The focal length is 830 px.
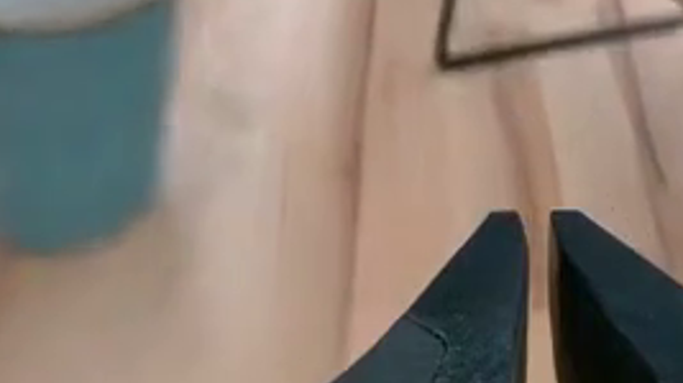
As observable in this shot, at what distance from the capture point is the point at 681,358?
0.065m

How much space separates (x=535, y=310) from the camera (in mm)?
335

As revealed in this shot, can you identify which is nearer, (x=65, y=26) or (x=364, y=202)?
(x=65, y=26)

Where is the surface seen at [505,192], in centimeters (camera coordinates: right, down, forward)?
(7.6, 0.1, 38.0)

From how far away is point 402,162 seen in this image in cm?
39.1

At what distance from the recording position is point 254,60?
0.441 meters

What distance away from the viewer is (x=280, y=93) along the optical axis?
42.2cm

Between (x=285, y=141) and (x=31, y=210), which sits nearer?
(x=31, y=210)

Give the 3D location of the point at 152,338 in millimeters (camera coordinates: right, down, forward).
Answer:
(-68, 53, 325)

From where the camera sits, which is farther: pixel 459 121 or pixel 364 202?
pixel 459 121

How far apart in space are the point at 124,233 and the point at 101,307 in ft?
0.120

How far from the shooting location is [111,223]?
350 mm

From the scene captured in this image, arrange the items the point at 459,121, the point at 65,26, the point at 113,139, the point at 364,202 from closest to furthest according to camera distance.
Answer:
1. the point at 65,26
2. the point at 113,139
3. the point at 364,202
4. the point at 459,121

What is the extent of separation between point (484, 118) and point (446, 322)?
0.351 metres

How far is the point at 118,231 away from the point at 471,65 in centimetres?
20.0

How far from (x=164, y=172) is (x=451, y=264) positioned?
0.306m

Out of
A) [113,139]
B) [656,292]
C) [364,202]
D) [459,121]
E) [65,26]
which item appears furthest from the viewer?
[459,121]

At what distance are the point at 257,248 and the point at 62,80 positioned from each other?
0.358ft

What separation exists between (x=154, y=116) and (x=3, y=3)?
64 mm

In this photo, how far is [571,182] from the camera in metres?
0.385

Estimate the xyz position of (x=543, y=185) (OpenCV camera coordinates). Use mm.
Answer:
(95, -3, 383)

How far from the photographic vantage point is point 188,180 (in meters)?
0.380

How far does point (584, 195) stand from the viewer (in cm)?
38.0
